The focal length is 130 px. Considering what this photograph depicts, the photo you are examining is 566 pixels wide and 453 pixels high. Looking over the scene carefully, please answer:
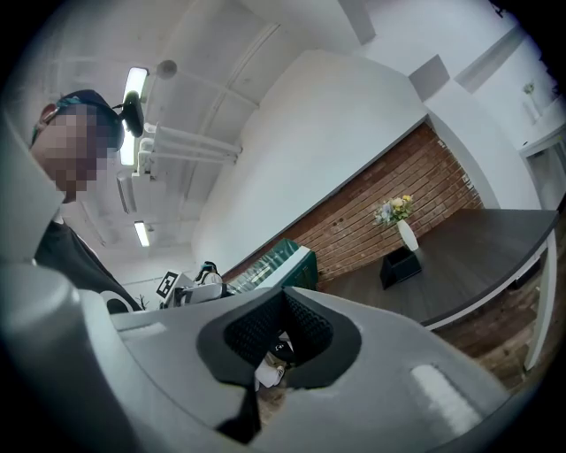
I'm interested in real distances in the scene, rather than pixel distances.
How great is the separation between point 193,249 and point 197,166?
2.854m

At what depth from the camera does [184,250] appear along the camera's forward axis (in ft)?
11.443

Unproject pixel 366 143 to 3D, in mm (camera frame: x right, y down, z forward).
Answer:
(598, -579, 791)

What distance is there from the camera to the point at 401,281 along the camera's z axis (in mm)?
460

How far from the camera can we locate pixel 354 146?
2.791 feet

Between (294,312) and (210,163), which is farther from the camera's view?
(210,163)

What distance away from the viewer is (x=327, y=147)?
98.2cm

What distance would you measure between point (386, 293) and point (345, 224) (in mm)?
695

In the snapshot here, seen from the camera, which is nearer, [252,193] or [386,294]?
[386,294]

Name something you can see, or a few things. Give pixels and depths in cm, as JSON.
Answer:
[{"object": "box", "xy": [400, 265], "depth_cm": 46.1}]

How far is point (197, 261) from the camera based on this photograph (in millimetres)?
3589

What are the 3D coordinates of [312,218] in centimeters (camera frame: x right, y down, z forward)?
(28.1, -5.7, 128.0)

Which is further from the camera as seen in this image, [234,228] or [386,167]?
[234,228]

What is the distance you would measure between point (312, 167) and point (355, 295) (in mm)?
998

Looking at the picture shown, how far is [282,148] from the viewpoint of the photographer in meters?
1.278

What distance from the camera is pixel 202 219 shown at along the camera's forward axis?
289.2 centimetres

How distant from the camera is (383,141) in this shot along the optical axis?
71.5 cm

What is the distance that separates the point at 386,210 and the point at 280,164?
3.427 ft
